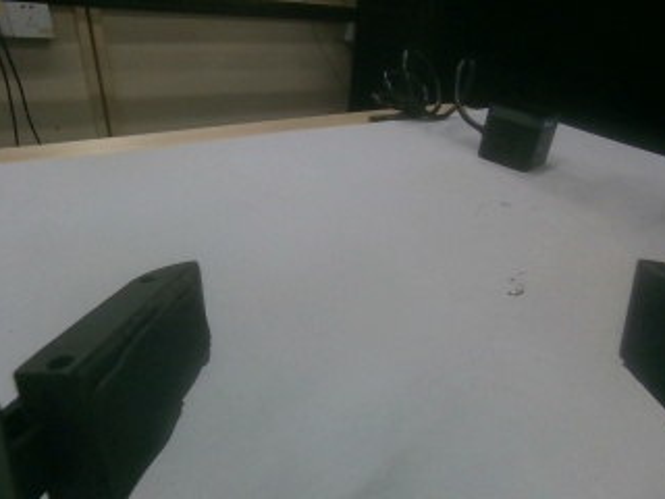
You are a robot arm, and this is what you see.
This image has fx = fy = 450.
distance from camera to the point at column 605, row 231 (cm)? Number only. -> 34.2
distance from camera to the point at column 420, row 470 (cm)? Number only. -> 16.4
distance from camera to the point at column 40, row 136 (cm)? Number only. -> 129.5
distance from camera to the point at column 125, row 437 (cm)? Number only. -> 6.6
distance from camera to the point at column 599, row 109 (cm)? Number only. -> 92.4
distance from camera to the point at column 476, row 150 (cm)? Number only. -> 47.8
